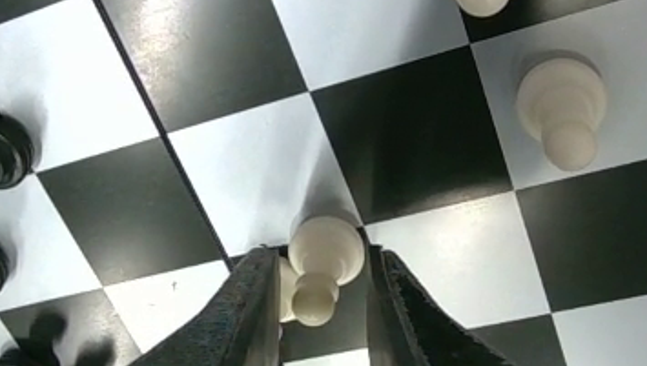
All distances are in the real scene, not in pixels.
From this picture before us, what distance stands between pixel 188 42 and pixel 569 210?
81 mm

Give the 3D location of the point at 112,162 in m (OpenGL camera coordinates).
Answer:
(-0.045, 0.004, -0.166)

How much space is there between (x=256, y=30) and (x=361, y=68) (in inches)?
0.83

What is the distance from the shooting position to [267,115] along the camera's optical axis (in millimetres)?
155

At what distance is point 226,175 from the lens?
0.163 meters

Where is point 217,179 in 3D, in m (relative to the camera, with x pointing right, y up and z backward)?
(-0.022, 0.001, -0.164)

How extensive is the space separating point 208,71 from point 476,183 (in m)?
0.057

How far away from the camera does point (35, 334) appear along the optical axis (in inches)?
7.68

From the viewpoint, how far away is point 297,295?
15.6cm

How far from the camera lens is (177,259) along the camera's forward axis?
17.6 centimetres

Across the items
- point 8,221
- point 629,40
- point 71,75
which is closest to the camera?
point 629,40

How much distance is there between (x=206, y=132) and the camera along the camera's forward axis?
159 millimetres

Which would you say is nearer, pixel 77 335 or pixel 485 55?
pixel 485 55

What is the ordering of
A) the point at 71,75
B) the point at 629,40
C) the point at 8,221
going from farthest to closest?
the point at 8,221
the point at 71,75
the point at 629,40

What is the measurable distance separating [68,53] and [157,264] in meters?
0.051

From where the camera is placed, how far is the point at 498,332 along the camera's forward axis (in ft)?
0.565

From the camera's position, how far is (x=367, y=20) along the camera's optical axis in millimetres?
142

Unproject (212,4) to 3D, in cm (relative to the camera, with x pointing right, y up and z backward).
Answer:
(-2.1, 3.3, -14.5)

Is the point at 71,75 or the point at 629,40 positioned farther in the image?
the point at 71,75

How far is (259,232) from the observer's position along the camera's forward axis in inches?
6.64

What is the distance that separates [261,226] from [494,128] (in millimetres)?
53

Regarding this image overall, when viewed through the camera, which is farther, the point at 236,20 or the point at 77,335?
the point at 77,335

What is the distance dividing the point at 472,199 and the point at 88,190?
8.2cm
